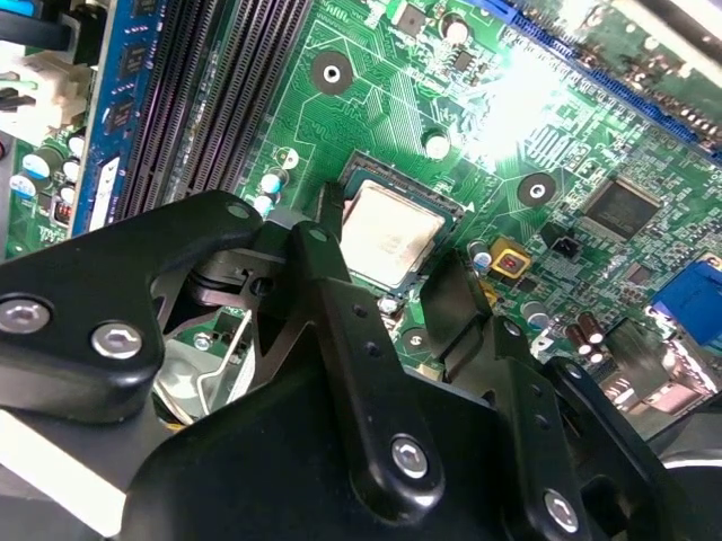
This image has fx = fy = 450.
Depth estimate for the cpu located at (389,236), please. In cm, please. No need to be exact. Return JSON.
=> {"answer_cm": 15}
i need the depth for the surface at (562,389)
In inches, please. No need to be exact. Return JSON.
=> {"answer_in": 5}
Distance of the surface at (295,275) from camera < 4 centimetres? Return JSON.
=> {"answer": false}
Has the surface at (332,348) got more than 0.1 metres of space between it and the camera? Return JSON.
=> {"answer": false}
